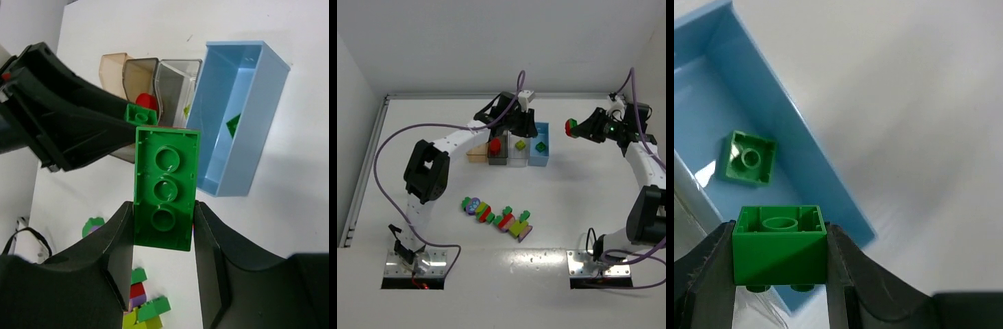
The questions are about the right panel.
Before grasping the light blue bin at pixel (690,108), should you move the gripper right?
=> no
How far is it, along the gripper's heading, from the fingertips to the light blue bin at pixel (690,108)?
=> About 133 millimeters along the axis.
